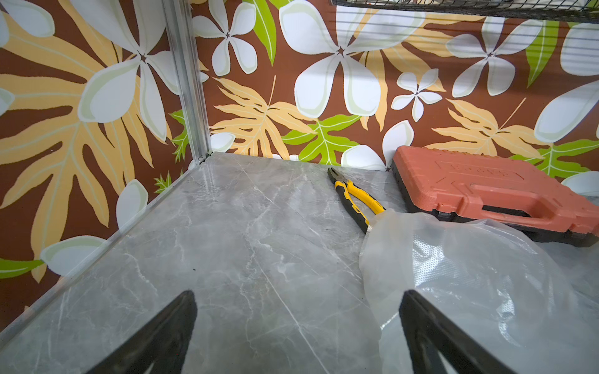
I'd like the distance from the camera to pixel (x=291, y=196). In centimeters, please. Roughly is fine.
about 39 cm

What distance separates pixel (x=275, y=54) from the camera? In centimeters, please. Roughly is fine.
about 43 cm

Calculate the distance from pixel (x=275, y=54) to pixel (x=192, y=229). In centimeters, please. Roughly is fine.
about 35 cm

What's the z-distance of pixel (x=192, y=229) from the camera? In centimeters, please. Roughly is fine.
about 31 cm

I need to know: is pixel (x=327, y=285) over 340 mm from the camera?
no

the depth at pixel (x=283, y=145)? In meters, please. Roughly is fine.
about 0.53 m

